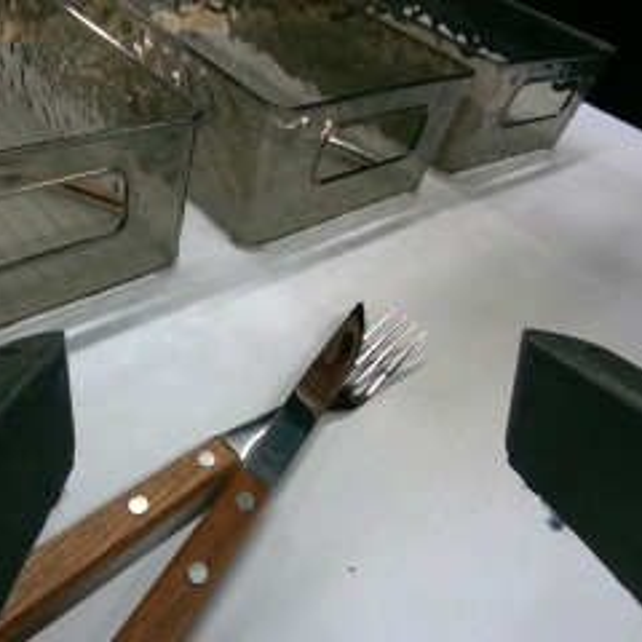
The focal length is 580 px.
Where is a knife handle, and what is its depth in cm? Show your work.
Position in the image: (209, 547)
Edge pixels: (178, 553), (217, 581)
Apparent size = √((217 - 178)² + (581 - 553)²) = 48 px
True size ≈ 1.4 cm
Depth = focal length · true size / apparent size = 580 · 1.4 / 48 = 16.9 cm
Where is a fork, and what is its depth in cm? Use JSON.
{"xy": [78, 560], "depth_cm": 16.1}
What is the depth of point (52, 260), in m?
0.22
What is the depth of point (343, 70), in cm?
39.3
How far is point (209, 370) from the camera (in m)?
0.23
